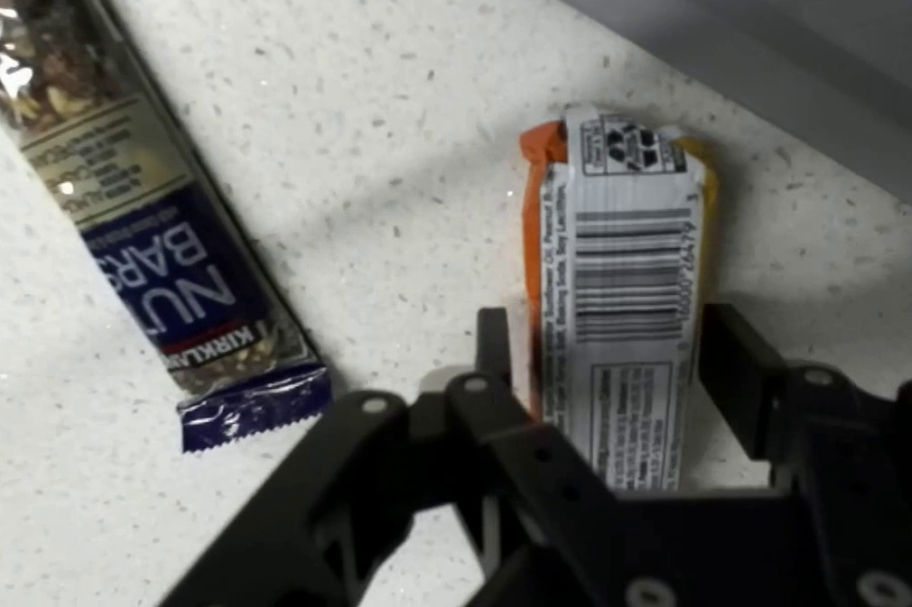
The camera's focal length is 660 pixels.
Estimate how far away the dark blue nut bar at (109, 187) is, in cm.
15.6
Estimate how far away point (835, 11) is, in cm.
14.1
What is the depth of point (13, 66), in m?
0.15
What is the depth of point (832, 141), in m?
0.14
